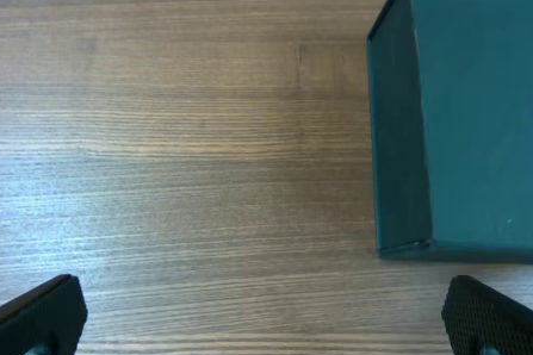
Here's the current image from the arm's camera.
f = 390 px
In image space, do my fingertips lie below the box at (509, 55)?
Yes.
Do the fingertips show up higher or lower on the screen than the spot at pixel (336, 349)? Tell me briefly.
In the picture, the fingertips appear higher than the spot at pixel (336, 349).
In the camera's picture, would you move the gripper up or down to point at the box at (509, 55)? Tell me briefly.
That's a move up.
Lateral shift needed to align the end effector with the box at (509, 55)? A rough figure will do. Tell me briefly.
For the box at (509, 55): 0.15 metres right.
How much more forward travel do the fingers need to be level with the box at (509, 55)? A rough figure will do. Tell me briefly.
0.17 metres along the approach axis.
